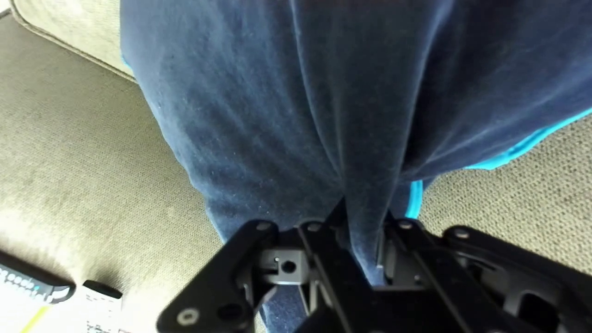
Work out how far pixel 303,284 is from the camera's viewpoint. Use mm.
Approximately 122 millimeters.
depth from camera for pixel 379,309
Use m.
Approximately 0.077 meters.
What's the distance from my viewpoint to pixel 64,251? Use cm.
Approximately 45.6 centimeters.
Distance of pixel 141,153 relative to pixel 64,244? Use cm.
Approximately 15.5 centimeters.
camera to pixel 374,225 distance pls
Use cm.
Approximately 14.5 centimeters.
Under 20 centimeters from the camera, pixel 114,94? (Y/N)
N.
